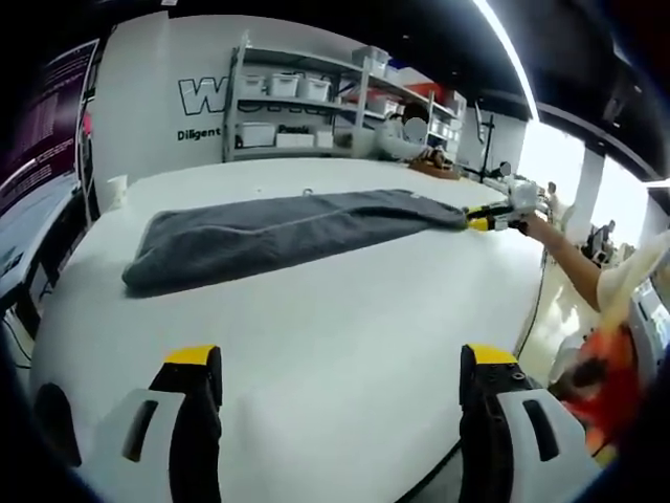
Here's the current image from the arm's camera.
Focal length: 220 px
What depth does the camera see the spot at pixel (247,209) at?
approximately 39.6 centimetres
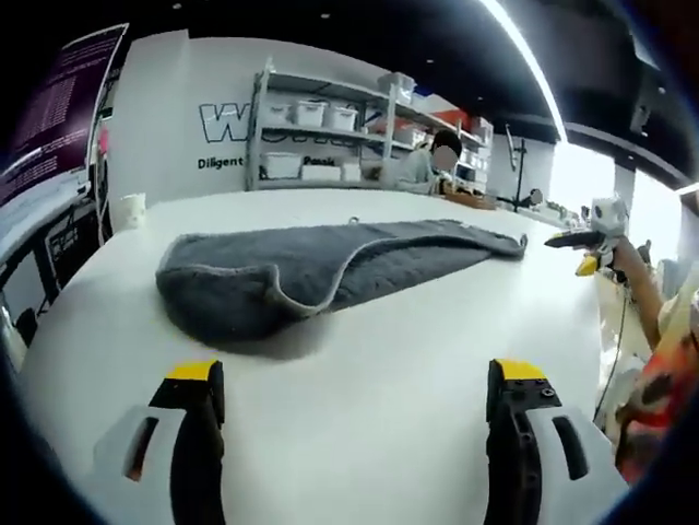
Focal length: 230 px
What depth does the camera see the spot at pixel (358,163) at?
approximately 270.7 centimetres
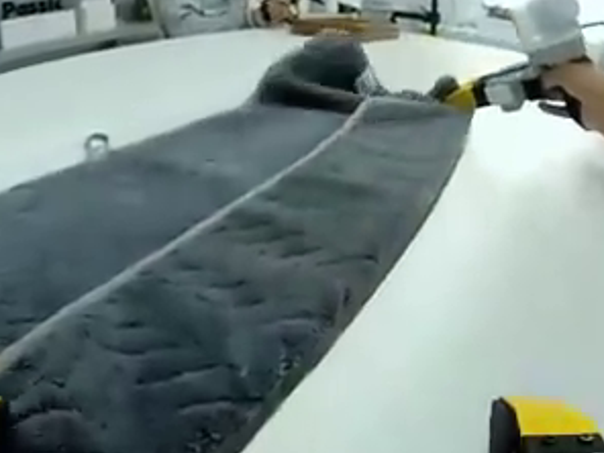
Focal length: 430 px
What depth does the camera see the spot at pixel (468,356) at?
approximately 16.7 centimetres
